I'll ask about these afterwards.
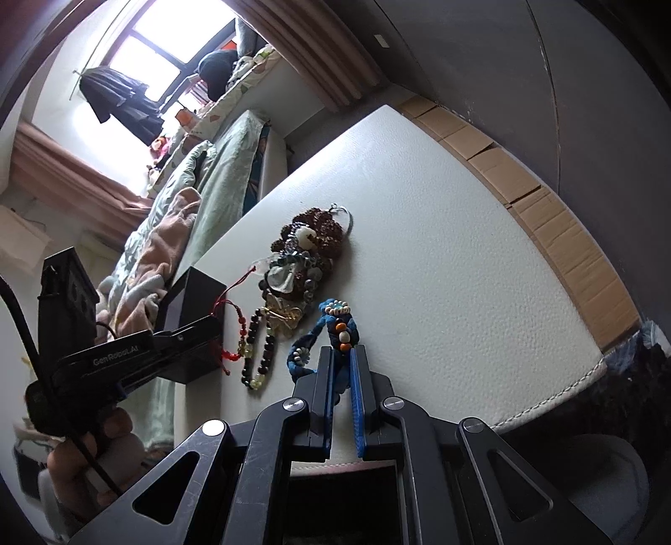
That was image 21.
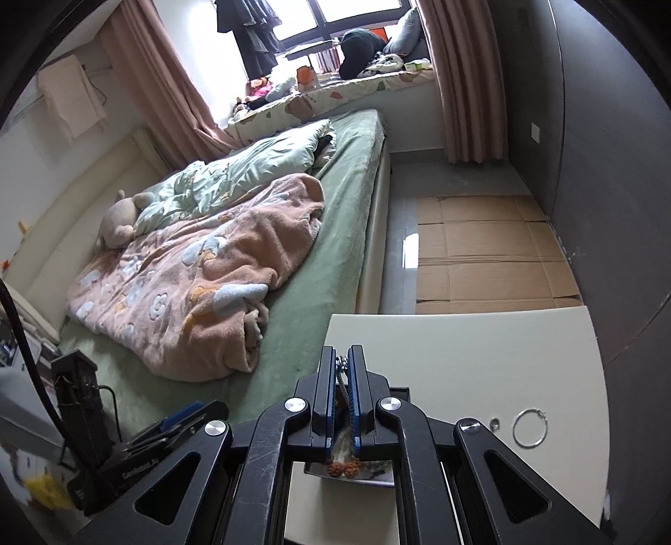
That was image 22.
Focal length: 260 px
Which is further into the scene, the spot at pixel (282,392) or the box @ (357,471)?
the spot at pixel (282,392)
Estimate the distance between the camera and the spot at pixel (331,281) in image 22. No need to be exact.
approx. 0.49 m
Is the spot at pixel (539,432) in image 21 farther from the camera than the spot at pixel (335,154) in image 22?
no
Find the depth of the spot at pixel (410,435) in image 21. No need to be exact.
approx. 0.06 m
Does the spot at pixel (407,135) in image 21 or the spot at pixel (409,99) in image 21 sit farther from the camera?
the spot at pixel (409,99) in image 21
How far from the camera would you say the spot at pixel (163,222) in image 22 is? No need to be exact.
approx. 0.95 m
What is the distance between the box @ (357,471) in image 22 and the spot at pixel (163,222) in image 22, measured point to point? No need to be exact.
approx. 1.20 m
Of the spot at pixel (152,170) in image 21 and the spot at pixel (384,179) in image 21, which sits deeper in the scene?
the spot at pixel (152,170) in image 21
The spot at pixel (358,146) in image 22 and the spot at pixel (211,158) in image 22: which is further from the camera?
the spot at pixel (211,158) in image 22
